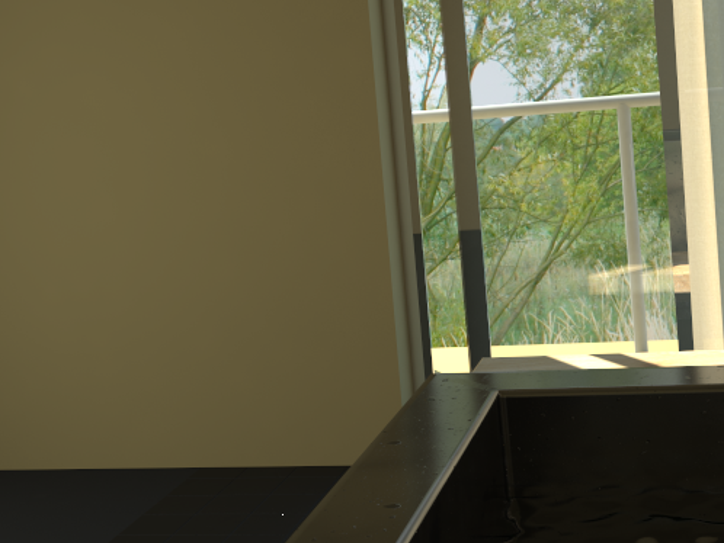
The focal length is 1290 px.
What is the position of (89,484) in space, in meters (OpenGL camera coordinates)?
(-0.80, -0.62, -3.89)

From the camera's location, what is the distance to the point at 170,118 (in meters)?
3.80

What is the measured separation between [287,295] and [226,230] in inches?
10.4

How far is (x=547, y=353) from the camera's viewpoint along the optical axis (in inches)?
150

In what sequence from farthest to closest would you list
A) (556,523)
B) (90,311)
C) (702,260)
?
(90,311) → (702,260) → (556,523)

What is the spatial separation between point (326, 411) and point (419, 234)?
1.92 ft

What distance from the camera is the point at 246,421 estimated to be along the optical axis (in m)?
3.89

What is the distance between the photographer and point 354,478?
113 cm

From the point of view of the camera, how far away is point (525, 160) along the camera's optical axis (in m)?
3.73

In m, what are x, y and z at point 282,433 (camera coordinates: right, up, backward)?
(-0.23, -0.47, -3.87)

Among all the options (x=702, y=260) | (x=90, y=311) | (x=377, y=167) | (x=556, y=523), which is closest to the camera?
(x=556, y=523)

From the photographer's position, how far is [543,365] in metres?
3.09

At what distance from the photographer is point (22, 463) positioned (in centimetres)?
410

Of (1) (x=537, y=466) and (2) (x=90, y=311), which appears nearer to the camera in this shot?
(1) (x=537, y=466)

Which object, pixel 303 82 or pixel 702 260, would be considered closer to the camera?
pixel 702 260

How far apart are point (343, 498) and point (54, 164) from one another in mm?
3037

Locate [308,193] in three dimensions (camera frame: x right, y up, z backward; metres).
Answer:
(-0.15, 0.23, -3.73)

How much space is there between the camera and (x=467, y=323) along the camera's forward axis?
385 cm

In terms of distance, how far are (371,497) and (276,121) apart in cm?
274

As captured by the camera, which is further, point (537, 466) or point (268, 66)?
point (268, 66)

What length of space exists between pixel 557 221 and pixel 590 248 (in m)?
0.12

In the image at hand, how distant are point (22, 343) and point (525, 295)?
1.55 meters

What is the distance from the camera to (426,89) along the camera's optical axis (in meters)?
3.77
